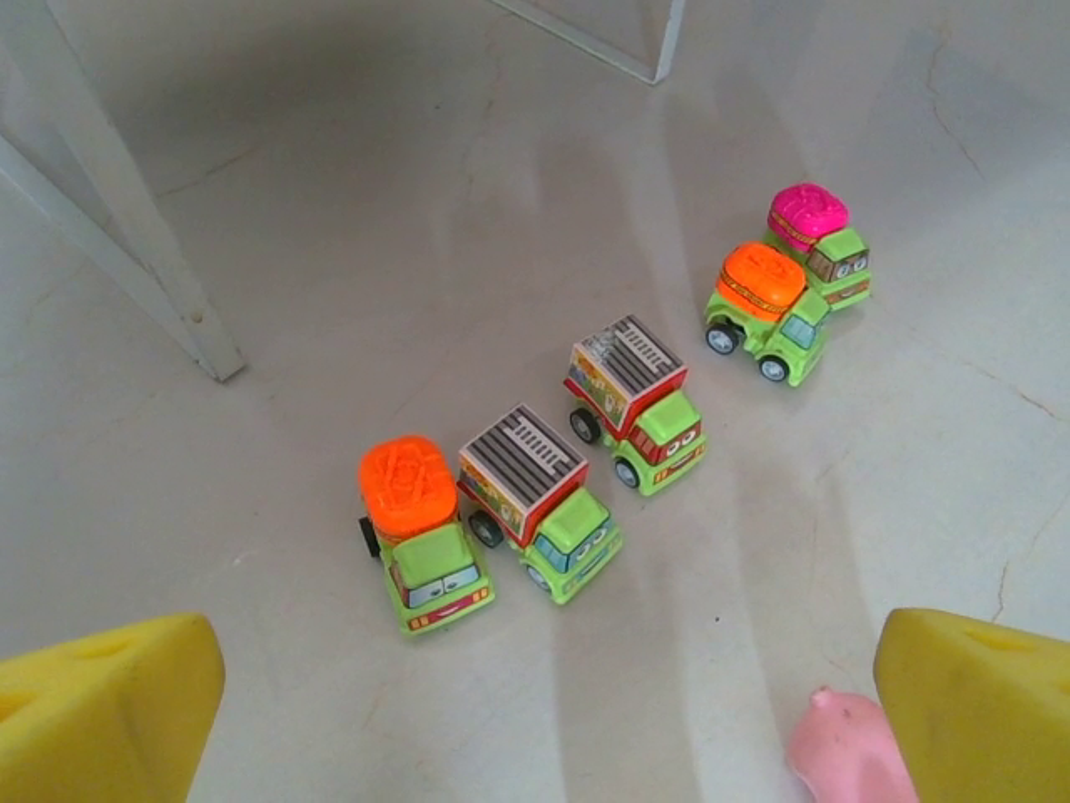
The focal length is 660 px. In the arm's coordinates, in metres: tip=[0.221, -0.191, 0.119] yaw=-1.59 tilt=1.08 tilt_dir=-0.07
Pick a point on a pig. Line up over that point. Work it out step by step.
Pig: pixel (846, 750)
Where the gripper would land: (516, 756)
Gap right in the picture ≈ 0.081 m
Gap up in the picture ≈ -0.002 m
Picture right, in the arm's axes = (cos(yaw), sin(yaw)) = (cos(-1.59), sin(-1.59)) = (-0.019, -1.000)
Picture up, in the arm's axes = (-sin(yaw), cos(yaw)) = (1.000, -0.019)
Move = gap right · picture right + gap up · picture up = 0.081 · (-0.019, -1.000) + (-0.002) · (1.000, -0.019) = (-0.004, -0.081) m
Target = tip + move = (0.221, -0.191) + (-0.004, -0.081) = (0.217, -0.272) m
Distance to move = √((-0.004)² + (-0.081)²) = 0.081 m
Already lined up (within 0.02 m)? 0.081 ≥ 0.02, so no
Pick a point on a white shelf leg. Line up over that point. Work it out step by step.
White shelf leg: pixel (126, 218)
Where the gripper would land: (516, 756)
Gap right in the picture ≈ -0.110 m
Gap up in the picture ≈ 0.117 m
Picture right, in the arm's axes = (cos(yaw), sin(yaw)) = (cos(-1.59), sin(-1.59)) = (-0.019, -1.000)
Picture up, in the arm's axes = (-sin(yaw), cos(yaw)) = (1.000, -0.019)
Move = gap right · picture right + gap up · picture up = -0.110 · (-0.019, -1.000) + 0.117 · (1.000, -0.019) = (0.119, 0.108) m
Target = tip + move = (0.221, -0.191) + (0.119, 0.108) = (0.340, -0.083) m
Distance to move = √(0.119² + 0.108²) = 0.161 m
Already lined up (within 0.02 m)? 0.161 ≥ 0.02, so no
